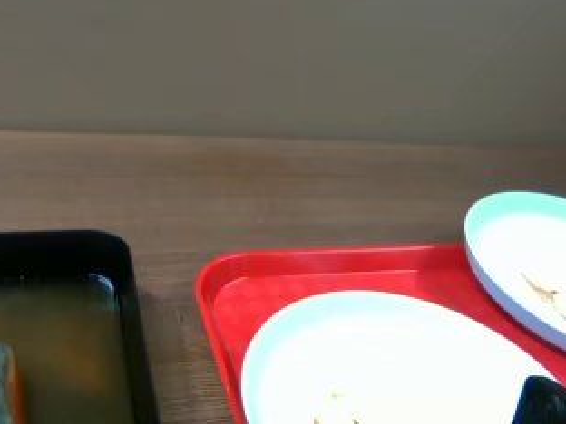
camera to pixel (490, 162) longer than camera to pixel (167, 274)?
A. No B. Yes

B. Yes

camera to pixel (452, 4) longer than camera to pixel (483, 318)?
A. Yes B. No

A. Yes

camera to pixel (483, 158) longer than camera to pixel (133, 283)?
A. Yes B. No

A. Yes

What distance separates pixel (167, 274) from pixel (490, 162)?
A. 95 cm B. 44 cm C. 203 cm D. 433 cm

B. 44 cm

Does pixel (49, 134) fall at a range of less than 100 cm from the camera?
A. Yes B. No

A. Yes

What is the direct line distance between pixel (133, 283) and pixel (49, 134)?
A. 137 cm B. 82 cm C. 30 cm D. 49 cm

C. 30 cm

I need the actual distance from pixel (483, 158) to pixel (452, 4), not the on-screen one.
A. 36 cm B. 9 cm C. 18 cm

C. 18 cm

